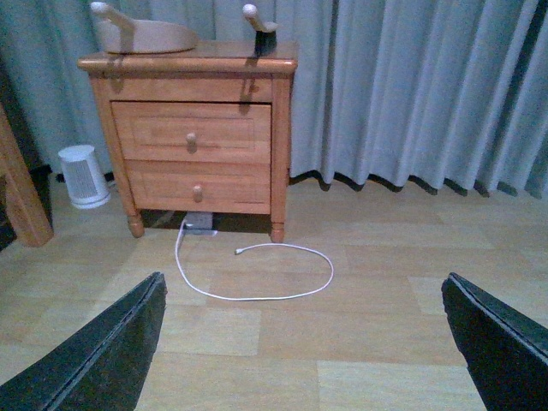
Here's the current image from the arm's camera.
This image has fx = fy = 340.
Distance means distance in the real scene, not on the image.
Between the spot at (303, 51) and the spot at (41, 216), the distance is 88 centimetres.
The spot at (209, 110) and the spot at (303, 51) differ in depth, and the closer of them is the spot at (209, 110).
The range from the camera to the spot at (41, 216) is 97 centimetres.
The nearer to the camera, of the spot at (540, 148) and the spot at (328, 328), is the spot at (328, 328).
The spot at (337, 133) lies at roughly 107 centimetres from the camera.
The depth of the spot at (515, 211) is 116 centimetres.
